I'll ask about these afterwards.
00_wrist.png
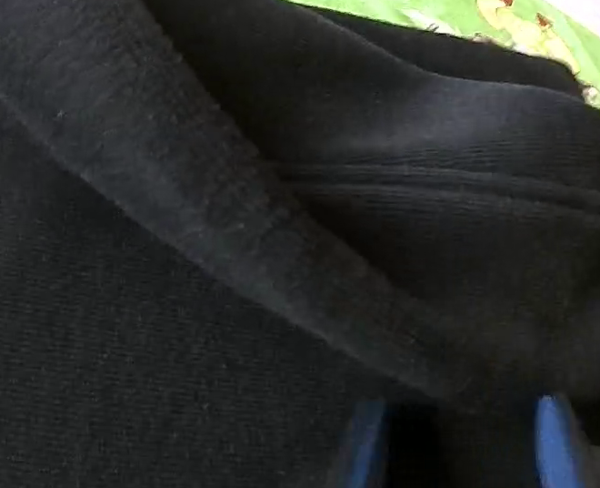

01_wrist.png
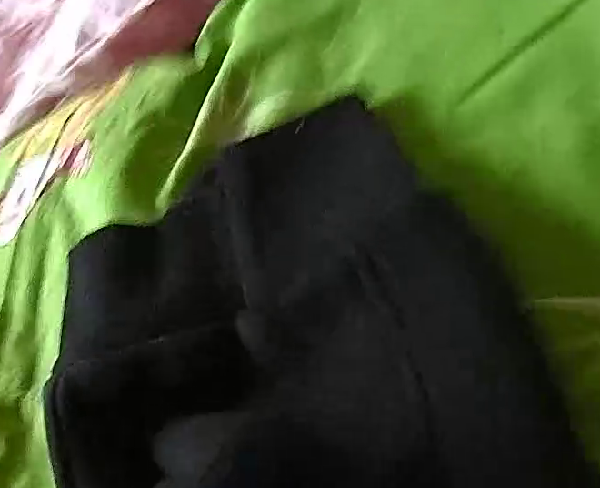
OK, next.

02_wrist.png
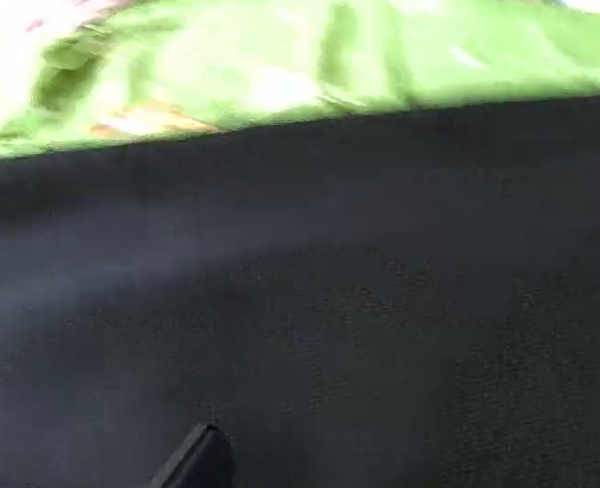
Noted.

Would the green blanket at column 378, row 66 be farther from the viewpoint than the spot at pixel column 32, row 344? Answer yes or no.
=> yes
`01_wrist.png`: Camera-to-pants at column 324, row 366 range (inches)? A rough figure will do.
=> 5in from the camera.
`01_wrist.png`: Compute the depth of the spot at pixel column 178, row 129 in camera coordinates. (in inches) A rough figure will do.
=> About 9in from the camera.
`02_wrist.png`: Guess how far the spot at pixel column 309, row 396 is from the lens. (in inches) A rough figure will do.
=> The depth is 6in.
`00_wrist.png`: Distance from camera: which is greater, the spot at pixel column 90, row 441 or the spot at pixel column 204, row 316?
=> The farther one is the spot at pixel column 204, row 316.
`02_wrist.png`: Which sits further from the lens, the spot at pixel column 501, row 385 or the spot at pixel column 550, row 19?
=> The spot at pixel column 550, row 19 lies farther out.
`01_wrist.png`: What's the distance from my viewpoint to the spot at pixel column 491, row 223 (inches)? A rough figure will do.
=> Roughly 6in from the viewpoint.
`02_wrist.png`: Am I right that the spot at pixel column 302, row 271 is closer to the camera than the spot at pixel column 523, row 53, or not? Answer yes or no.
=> yes
